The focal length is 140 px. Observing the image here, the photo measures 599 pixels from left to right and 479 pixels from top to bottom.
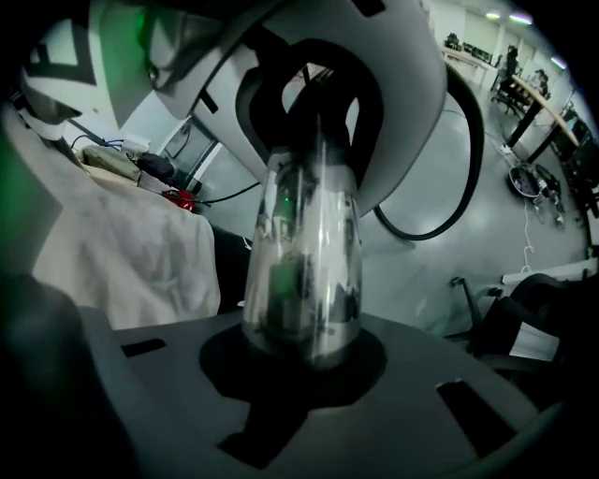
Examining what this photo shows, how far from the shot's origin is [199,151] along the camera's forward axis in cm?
172.2

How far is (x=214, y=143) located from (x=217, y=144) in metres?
0.047

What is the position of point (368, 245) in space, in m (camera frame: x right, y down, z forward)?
(0.466, 0.069, 0.849)

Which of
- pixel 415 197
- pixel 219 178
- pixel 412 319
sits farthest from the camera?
pixel 219 178

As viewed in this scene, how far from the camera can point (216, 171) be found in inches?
66.98

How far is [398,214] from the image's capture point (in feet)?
2.728

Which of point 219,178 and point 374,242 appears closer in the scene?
point 374,242

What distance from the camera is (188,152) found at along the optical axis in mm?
1633

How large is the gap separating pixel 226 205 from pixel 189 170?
3.592ft

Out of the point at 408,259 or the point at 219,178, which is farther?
the point at 219,178

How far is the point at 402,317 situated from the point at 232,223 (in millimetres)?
1534

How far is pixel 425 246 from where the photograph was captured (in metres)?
0.716

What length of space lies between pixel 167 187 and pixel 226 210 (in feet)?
2.455

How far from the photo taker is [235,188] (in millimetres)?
1443

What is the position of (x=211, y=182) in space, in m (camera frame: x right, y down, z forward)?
(-1.120, -0.691, 1.670)

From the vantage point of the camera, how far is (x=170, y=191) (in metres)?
1.197

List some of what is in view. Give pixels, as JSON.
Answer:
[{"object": "hose", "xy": [474, 178]}]

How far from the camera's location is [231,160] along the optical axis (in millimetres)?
1649
